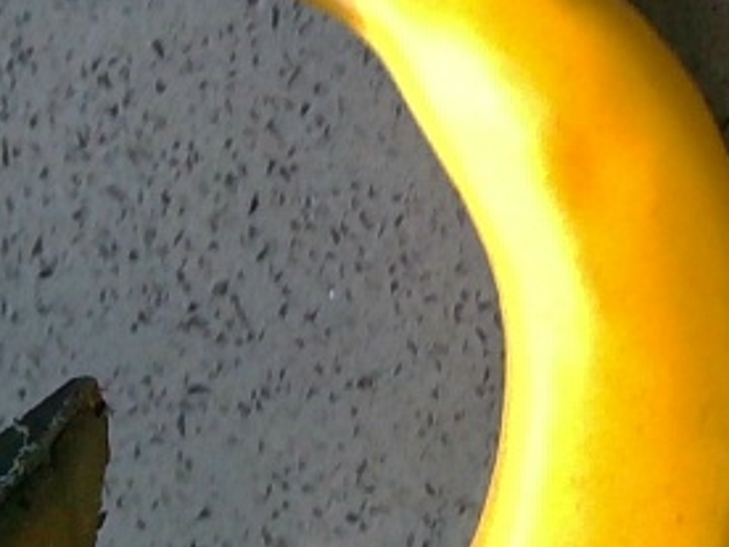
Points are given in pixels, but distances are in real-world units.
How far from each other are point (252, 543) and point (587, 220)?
95 millimetres

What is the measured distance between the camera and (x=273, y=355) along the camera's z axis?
0.629 ft

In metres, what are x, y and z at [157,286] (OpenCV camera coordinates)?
(-0.037, 0.002, 0.193)

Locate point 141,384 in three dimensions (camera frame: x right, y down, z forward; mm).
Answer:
(-40, 20, 198)

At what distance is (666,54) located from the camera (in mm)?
146

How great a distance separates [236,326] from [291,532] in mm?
39

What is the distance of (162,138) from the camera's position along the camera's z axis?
18.8 centimetres

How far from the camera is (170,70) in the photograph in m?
0.185

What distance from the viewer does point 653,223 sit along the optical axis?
0.141 m

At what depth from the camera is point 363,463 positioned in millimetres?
193

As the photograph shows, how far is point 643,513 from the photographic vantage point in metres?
0.147

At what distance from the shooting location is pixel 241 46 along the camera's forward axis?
0.597 feet

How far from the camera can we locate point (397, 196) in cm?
18.2

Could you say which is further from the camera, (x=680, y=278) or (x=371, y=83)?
(x=371, y=83)

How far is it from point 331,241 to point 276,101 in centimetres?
2.6

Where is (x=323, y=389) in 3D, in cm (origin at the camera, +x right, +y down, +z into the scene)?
(-0.7, 2.0, 19.1)

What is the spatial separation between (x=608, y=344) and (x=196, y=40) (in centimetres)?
8.9

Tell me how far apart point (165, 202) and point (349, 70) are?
41 mm

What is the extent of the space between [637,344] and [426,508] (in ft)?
0.209
